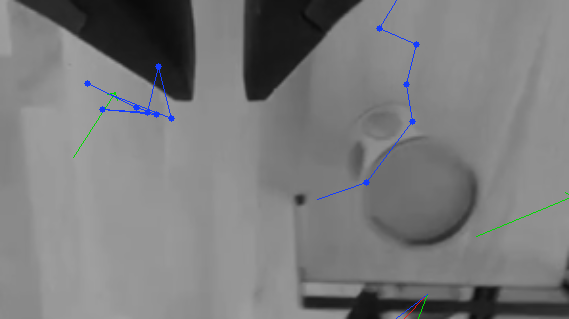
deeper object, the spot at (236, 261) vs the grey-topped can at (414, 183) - The spot at (236, 261)
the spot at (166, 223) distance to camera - 53.2 cm
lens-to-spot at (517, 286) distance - 38.3 cm
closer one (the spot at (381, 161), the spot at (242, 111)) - The spot at (381, 161)
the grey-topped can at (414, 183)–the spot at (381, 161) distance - 2.2 cm
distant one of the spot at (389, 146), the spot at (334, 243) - The spot at (334, 243)
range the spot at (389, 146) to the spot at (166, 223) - 32.4 cm
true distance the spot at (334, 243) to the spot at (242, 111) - 17.7 cm
